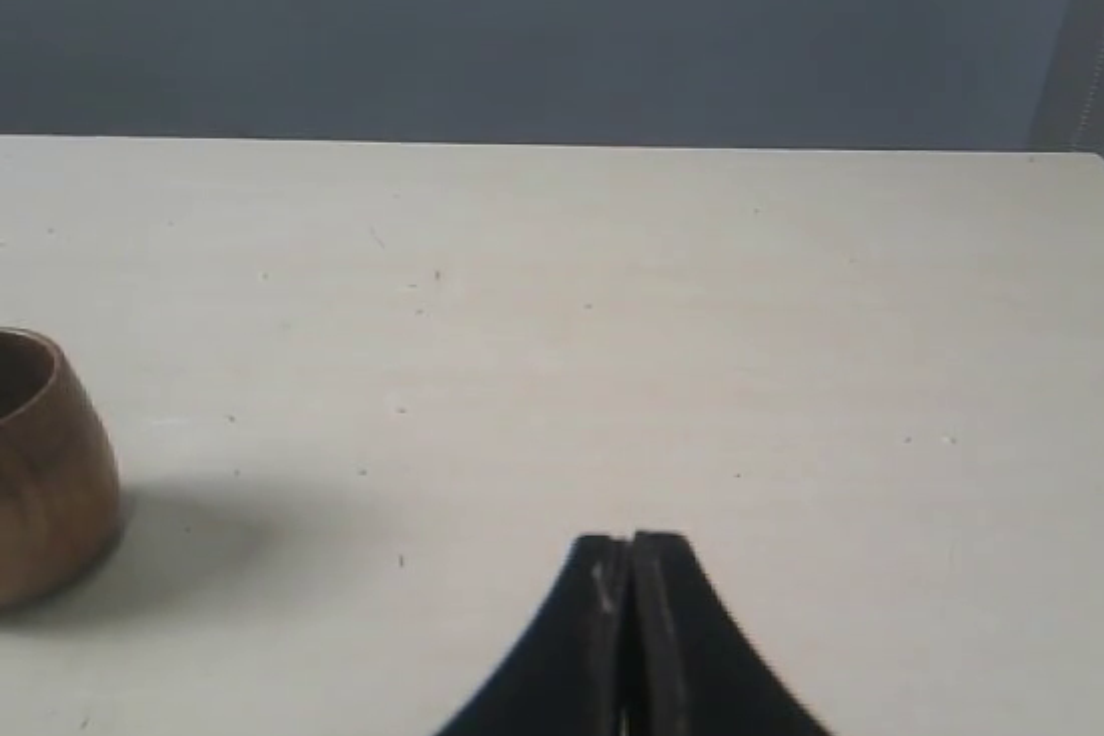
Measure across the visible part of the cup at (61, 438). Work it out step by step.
True span: about 7.9 cm
Edge pixels: (61, 349), (61, 588)
Span in the image = 588 - 349 = 239 px
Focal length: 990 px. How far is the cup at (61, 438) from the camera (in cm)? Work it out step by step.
Distance = focal length * true span / span in the image = 990 * 7.9 / 239 = 32.7 cm
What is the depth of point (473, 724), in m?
0.076
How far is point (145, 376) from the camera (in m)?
0.431
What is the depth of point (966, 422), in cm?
43.3
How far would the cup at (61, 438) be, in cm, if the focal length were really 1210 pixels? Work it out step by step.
Distance = focal length * true span / span in the image = 1210 * 7.9 / 239 = 40.0 cm
